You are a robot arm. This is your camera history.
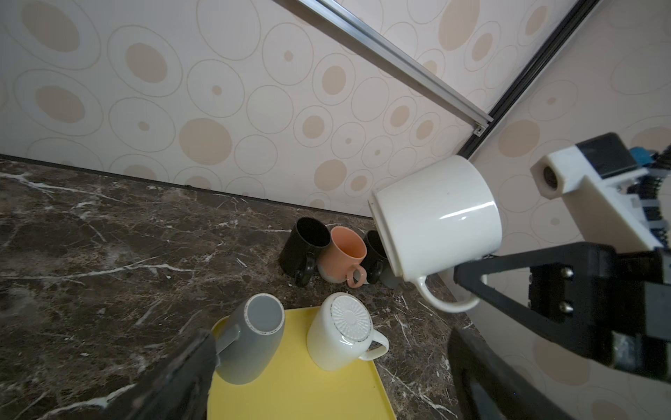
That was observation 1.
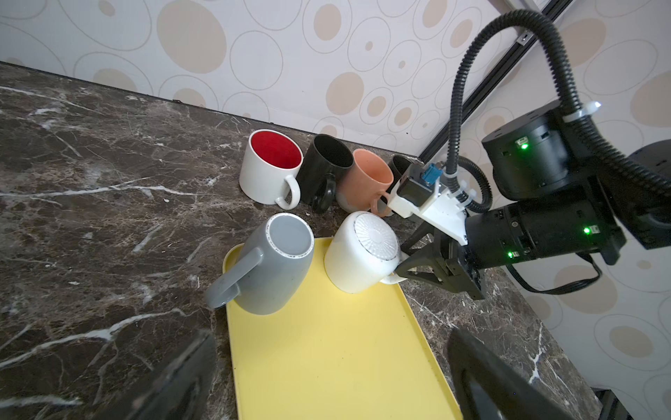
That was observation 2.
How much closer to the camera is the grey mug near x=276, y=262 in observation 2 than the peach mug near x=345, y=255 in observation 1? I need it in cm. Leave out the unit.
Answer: 25.3
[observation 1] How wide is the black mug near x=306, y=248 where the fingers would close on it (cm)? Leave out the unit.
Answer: 7.1
